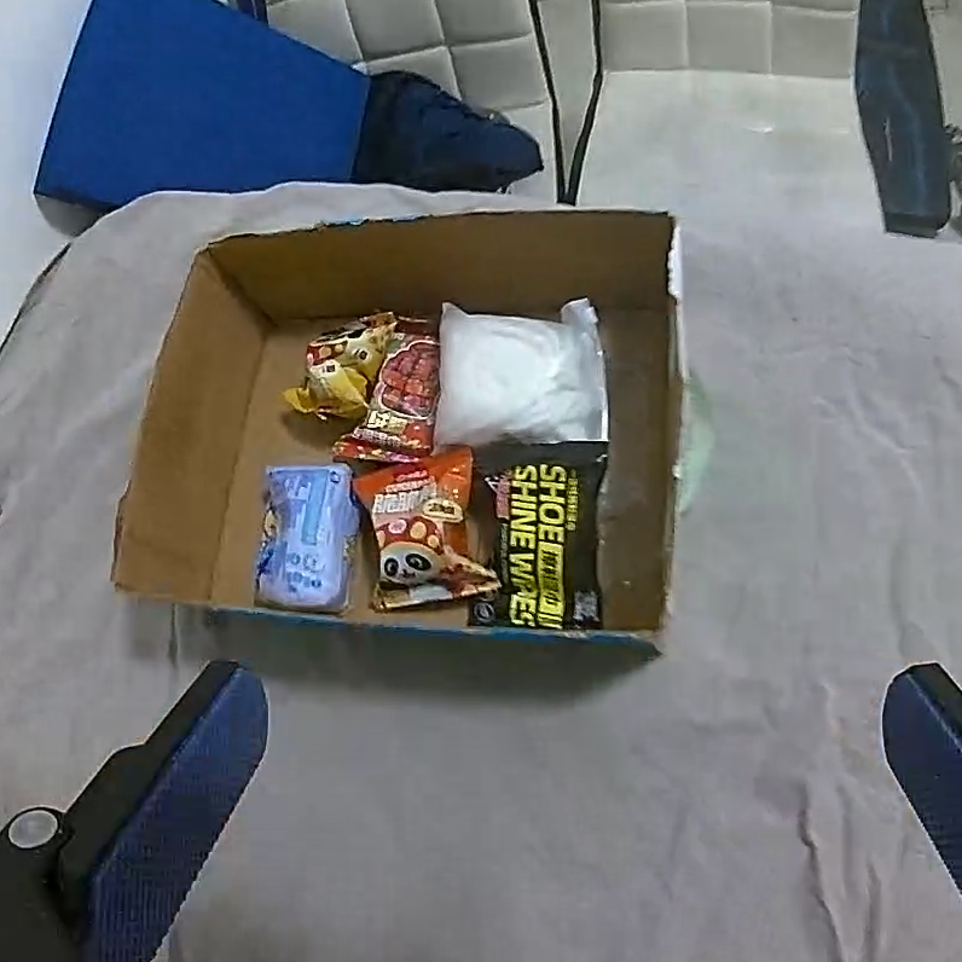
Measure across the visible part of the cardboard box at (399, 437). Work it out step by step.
Physical span ≈ 26.8 cm
Edges: (390, 626), (411, 219)
Span in the image = √((411 - 390)² + (626 - 219)²) = 408 px
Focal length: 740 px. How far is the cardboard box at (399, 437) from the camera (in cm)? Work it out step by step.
Distance = focal length × physical span / span in the image = 740 × 26.8 / 408 = 48.6 cm
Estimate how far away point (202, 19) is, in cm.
68.3
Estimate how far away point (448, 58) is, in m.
0.971
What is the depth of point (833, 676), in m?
0.425
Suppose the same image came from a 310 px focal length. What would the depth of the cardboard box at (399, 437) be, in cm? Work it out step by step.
Distance = focal length × physical span / span in the image = 310 × 26.8 / 408 = 20.4 cm
